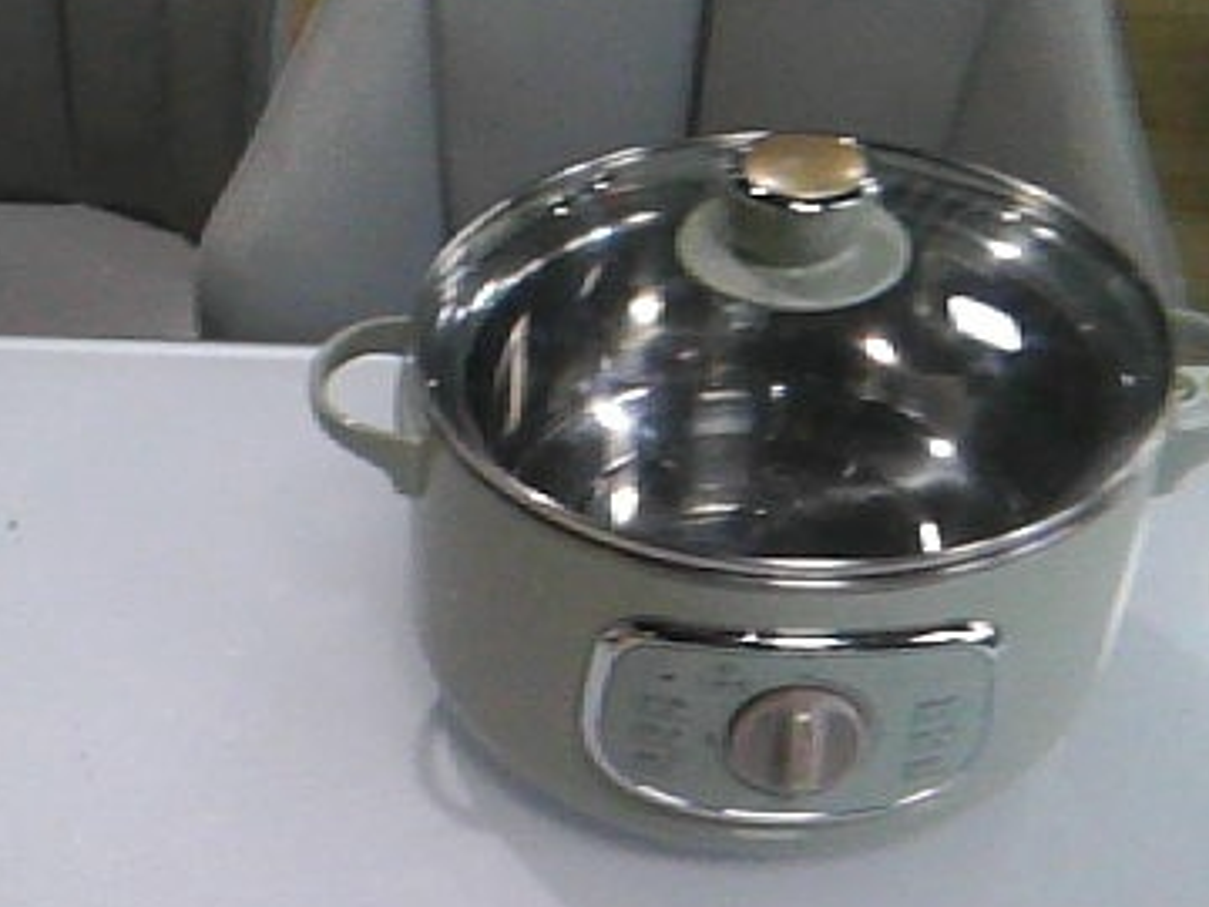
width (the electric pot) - 253 mm.
